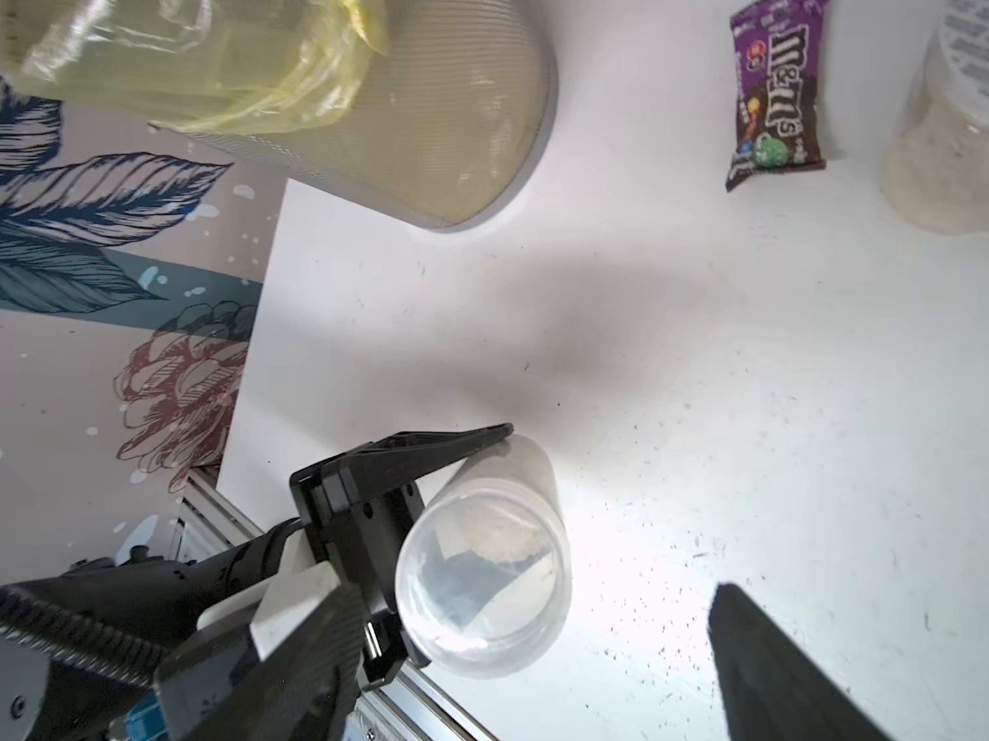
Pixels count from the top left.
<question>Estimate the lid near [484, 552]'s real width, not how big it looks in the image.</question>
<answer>5.5 cm.</answer>
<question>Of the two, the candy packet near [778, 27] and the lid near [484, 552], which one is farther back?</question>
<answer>The candy packet.</answer>
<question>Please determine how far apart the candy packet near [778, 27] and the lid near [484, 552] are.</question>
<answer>35.3 cm.</answer>
